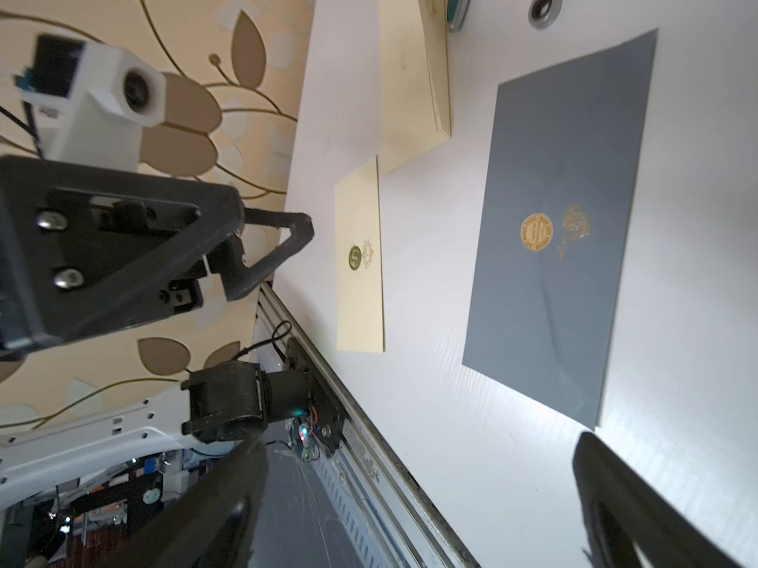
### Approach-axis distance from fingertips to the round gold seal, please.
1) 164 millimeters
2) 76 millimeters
1) 164 millimeters

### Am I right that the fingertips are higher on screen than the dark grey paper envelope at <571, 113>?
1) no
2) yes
1) no

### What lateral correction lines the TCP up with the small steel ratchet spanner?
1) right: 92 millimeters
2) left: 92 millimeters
1) right: 92 millimeters

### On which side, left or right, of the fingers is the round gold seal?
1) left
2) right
2) right

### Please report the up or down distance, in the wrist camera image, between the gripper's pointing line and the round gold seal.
Up: 5 millimeters

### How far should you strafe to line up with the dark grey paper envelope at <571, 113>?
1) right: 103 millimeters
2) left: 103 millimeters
1) right: 103 millimeters

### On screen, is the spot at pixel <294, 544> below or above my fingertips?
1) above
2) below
2) below

